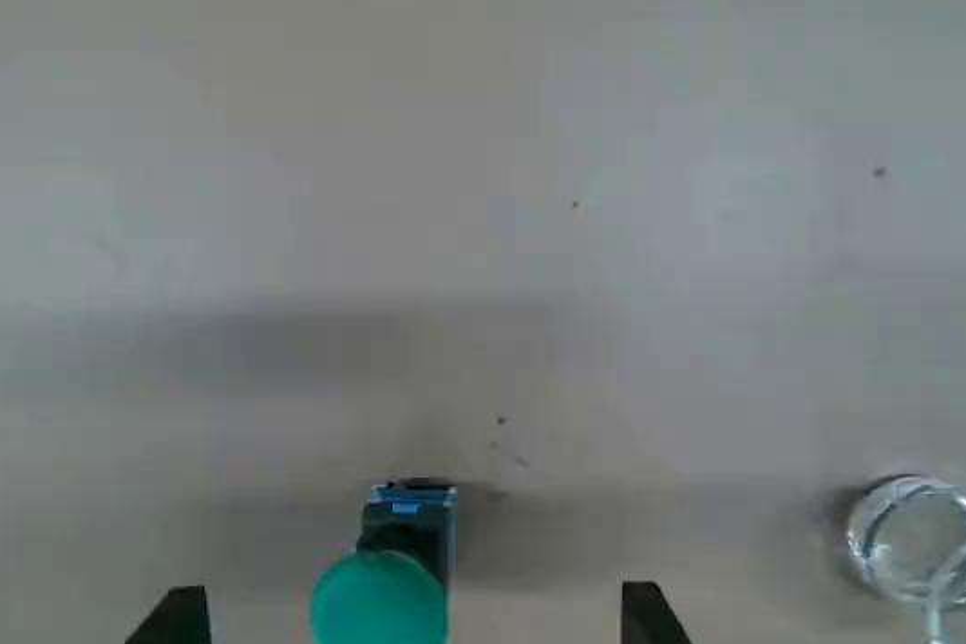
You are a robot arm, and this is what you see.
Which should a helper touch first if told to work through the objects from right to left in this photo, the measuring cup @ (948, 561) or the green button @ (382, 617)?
the measuring cup
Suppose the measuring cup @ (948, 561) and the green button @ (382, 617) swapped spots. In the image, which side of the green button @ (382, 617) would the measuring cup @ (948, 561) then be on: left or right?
left
